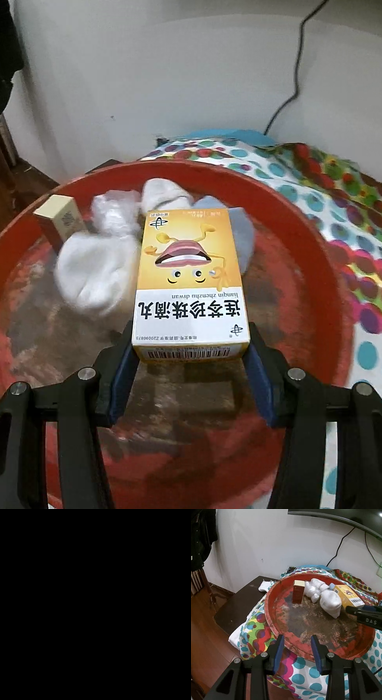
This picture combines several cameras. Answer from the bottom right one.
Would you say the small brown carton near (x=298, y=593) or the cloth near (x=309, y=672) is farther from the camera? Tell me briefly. The small brown carton is further.
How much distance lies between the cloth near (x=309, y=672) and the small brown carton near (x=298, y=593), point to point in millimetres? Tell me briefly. Roughly 190 millimetres.
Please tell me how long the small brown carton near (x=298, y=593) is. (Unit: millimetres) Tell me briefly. It's 67 millimetres long.
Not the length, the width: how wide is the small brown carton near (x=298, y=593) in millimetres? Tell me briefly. Maybe 27 millimetres.
